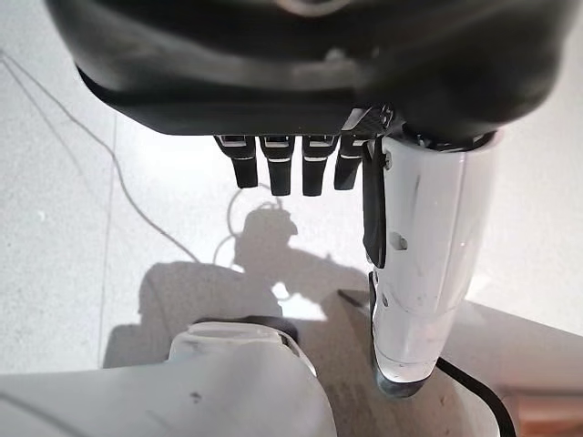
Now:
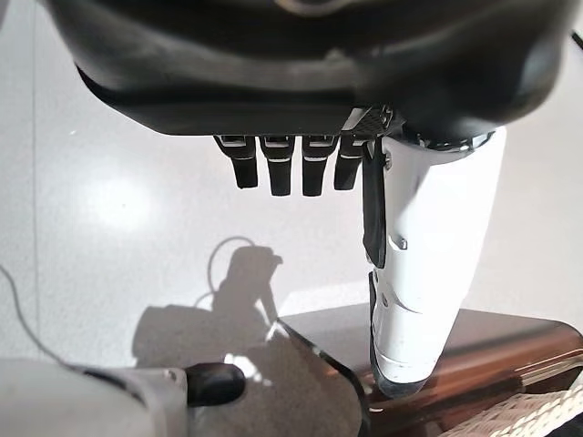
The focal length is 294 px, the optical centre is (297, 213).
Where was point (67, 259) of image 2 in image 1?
[141, 181]
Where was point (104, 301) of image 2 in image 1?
[170, 231]
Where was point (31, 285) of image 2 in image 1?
[105, 199]
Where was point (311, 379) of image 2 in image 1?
[362, 360]
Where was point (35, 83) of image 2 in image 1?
out of view
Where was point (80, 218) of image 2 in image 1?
[158, 142]
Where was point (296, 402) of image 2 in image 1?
[343, 379]
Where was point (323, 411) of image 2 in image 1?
[370, 395]
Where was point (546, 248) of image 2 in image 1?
out of view
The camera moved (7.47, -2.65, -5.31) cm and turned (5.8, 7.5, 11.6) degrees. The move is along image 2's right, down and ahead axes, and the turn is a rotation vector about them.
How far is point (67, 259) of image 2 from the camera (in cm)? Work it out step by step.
Match in image 1: (141, 181)
Lens distortion: small
Corrected for the turn = (141, 181) rotated by (-5.8, -7.5, -11.6) degrees = (87, 248)
Parallax in x = 87 - 67 = 20 px
Pixels from centre = 87 - 297 = -210 px
Depth = (focal length × move right - pixels from centre × move ahead) / parallax = (294 × 7.47 - (-210) × (-5.31)) / 20 = (2196.18 - 1115.1) / 20 = 1081.08 / 20 = 54.1 cm
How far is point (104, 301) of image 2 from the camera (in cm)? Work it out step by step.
Match in image 1: (170, 231)
Lens distortion: small
Corrected for the turn = (170, 231) rotated by (-5.8, -7.5, -11.6) degrees = (129, 295)
Parallax in x = 129 - 104 = 25 px
Pixels from centre = 129 - 297 = -168 px
Depth = (focal length × move right - pixels from centre × move ahead) / parallax = (294 × 7.47 - (-168) × (-5.31)) / 25 = (2196.18 - 892.08) / 25 = 1304.1 / 25 = 52.2 cm
